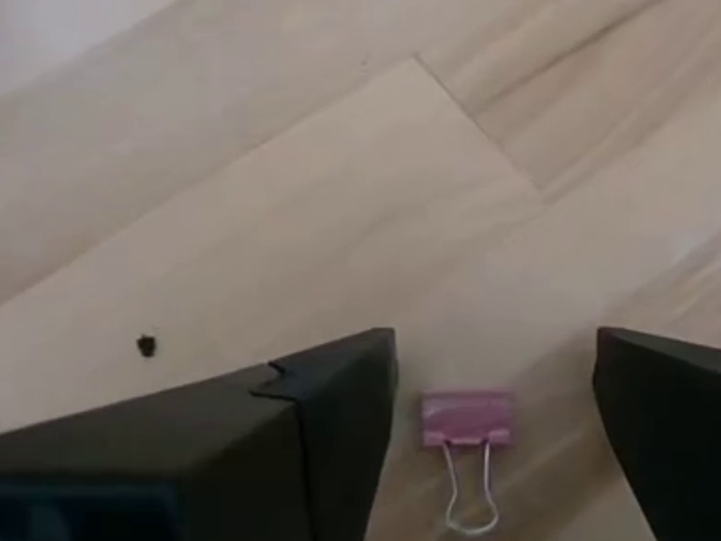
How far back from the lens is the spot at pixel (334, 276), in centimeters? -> 11.4 cm
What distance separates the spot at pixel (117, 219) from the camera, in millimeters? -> 124 mm
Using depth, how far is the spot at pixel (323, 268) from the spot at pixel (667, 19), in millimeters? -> 89 mm
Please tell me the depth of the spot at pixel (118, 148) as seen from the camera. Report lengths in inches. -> 5.1 in
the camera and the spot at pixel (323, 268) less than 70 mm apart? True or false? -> false
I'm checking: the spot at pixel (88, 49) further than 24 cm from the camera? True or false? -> false
